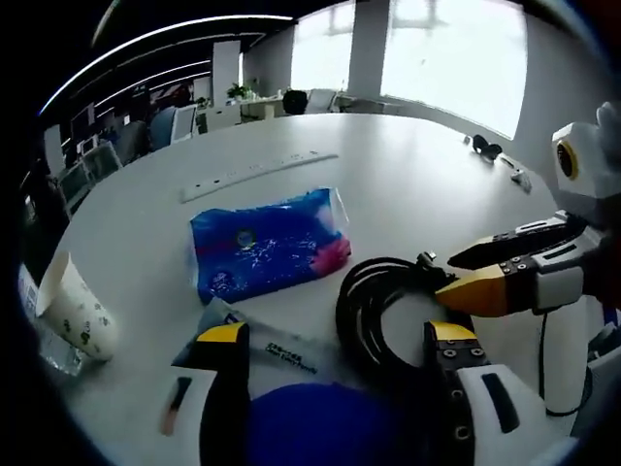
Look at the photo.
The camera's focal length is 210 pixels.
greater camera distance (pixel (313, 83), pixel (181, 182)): Pixel (313, 83)
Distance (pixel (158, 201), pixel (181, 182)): 7 centimetres
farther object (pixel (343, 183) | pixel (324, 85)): Pixel (324, 85)
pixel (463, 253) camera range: 15 centimetres
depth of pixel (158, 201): 24 centimetres
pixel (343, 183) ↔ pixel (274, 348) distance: 24 centimetres
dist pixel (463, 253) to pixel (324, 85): 379 centimetres
